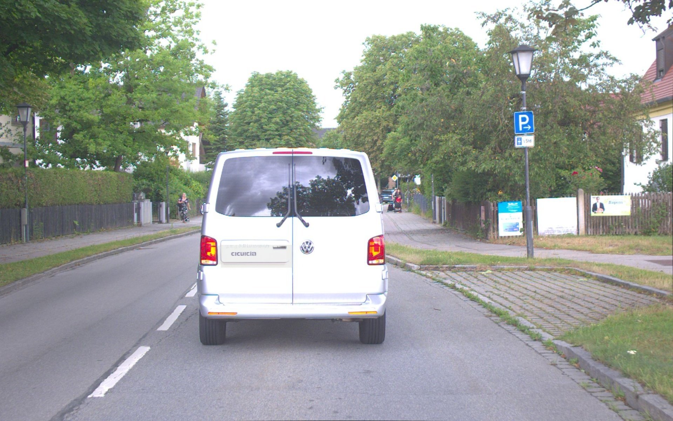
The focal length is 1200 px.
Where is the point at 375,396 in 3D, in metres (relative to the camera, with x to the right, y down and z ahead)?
(0.32, 1.46, 9.27)

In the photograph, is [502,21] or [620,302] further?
[502,21]

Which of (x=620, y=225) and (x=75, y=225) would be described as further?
(x=75, y=225)

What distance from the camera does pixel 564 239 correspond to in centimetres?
2914

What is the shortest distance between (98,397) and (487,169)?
2228 cm

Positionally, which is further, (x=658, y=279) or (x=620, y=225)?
(x=620, y=225)

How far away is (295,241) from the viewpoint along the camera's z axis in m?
11.0

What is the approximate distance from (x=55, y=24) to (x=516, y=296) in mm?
8924

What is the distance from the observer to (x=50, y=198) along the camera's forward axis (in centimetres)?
3775

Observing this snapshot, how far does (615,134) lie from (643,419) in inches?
1063

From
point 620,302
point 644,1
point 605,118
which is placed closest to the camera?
point 644,1

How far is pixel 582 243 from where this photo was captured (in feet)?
92.2

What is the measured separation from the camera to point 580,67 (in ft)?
100

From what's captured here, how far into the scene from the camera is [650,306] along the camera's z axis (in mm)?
15208

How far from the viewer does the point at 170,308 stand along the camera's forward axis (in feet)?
53.5

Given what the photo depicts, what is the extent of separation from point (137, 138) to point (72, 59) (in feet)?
92.7

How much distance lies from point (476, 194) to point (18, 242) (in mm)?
13508

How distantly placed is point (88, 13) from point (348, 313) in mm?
10920

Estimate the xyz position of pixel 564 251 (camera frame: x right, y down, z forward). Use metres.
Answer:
(5.13, 1.00, 26.78)

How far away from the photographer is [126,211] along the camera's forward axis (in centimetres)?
4916

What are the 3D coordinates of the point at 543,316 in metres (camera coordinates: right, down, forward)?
(2.54, 1.33, 14.55)

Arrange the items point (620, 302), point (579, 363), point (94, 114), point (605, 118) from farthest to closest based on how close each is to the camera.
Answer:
point (94, 114) → point (605, 118) → point (620, 302) → point (579, 363)

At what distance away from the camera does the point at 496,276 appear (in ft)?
69.3
